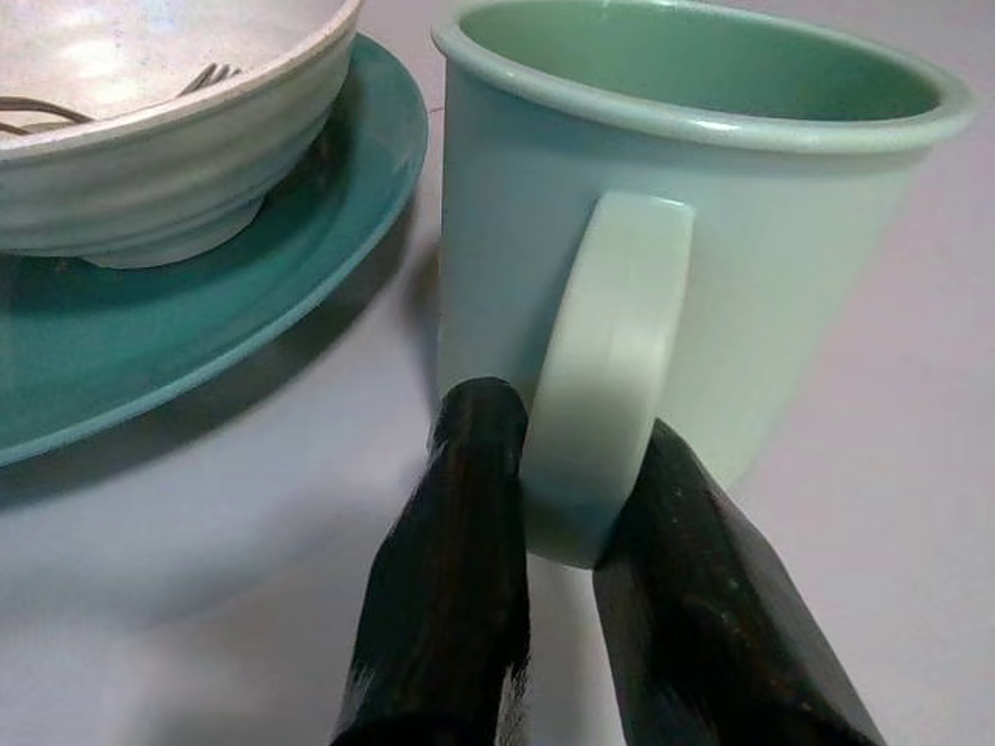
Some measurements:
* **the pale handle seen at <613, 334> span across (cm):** 1.3
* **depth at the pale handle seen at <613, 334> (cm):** 6.9
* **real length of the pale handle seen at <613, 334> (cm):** 4.7
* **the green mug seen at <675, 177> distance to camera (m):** 0.080
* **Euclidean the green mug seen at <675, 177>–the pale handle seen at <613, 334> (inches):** 1.0
